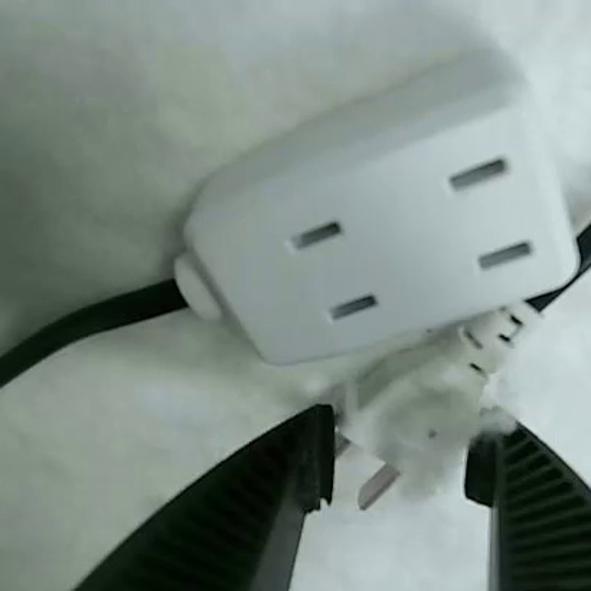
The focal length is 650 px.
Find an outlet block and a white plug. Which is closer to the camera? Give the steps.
Outlet block: at (379, 216), depth ≈ 8.3 cm
White plug: at (420, 423), depth ≈ 11.7 cm
Compare the depths: 8.3 < 11.7
Closer: outlet block
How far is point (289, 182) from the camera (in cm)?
8.2
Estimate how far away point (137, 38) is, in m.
0.090
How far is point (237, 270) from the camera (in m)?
0.089
